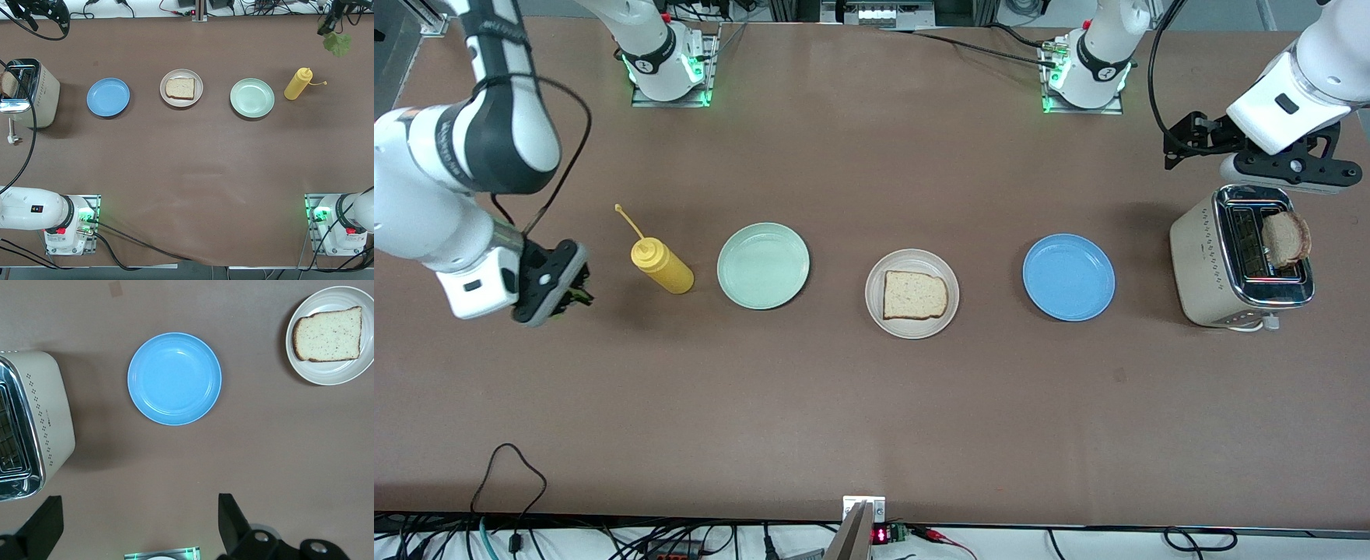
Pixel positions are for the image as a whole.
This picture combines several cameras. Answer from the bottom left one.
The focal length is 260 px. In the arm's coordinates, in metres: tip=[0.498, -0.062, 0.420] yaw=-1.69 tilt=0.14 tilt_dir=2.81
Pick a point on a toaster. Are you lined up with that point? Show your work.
Toaster: at (8, 421)
Spot straight below the gripper: (159, 385)
Gap right in the picture ≈ -0.249 m
Gap up in the picture ≈ -0.028 m
Picture right, in the arm's axes = (cos(yaw), sin(yaw)) = (cos(-1.69), sin(-1.69)) = (-0.119, -0.993)
Picture up, in the arm's axes = (-sin(yaw), cos(yaw)) = (0.993, -0.119)
Move = gap right × picture right + gap up × picture up = -0.249 × (-0.119, -0.993) + (-0.028) × (0.993, -0.119) = (0.002, 0.251) m
Goal = tip + move = (0.498, -0.062) + (0.002, 0.251) = (0.500, 0.189) m
Length of the move = √(0.002² + 0.251²) = 0.251 m
Lined up (within 0.02 m)? 0.251 ≥ 0.02, so no
